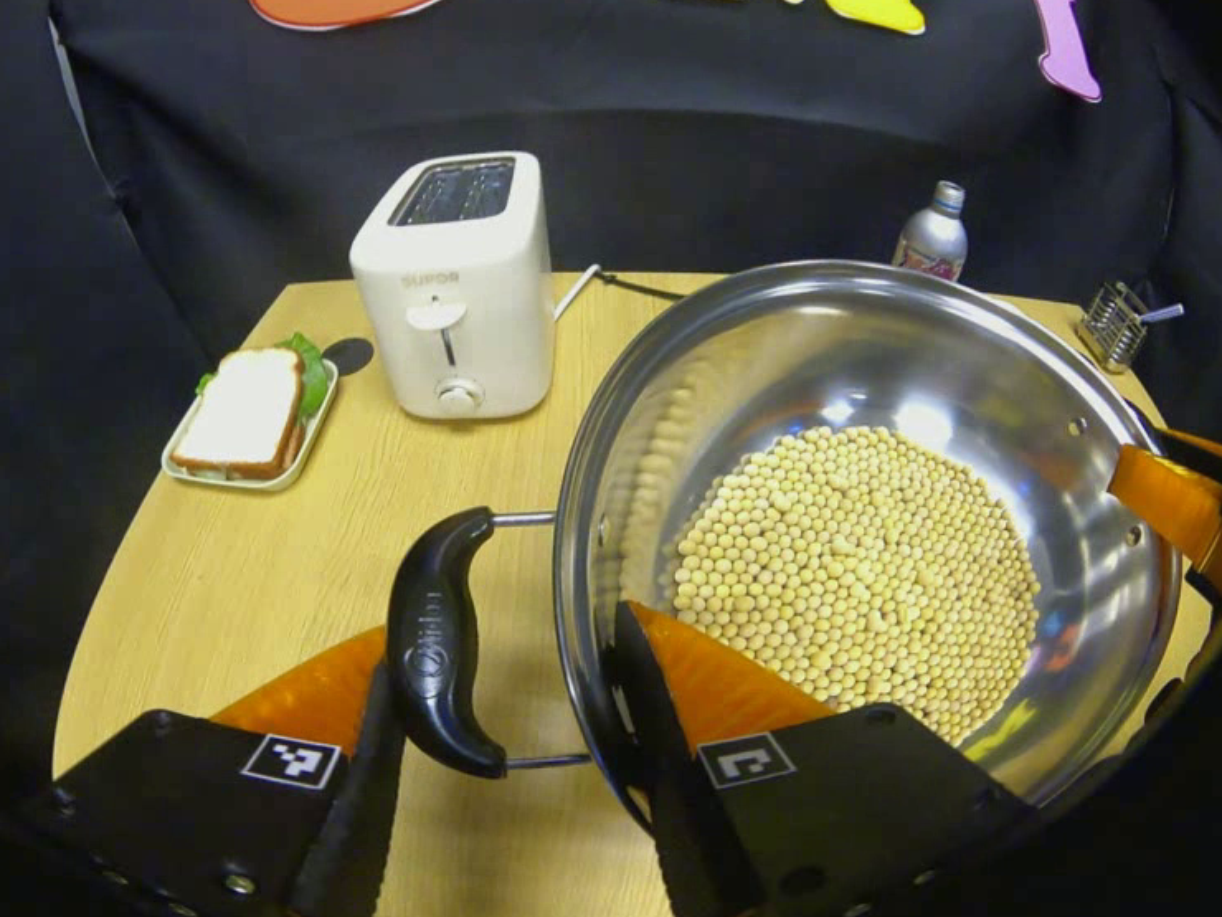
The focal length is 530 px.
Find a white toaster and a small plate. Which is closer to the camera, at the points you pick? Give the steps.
White toaster: pixel (446, 256), depth: about 29.0 cm
Small plate: pixel (203, 479), depth: about 33.8 cm
Comparison: 29.0 < 33.8
Closer to the camera: white toaster
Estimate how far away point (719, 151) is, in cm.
51.4
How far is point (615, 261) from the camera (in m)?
0.623
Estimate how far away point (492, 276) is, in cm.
29.8
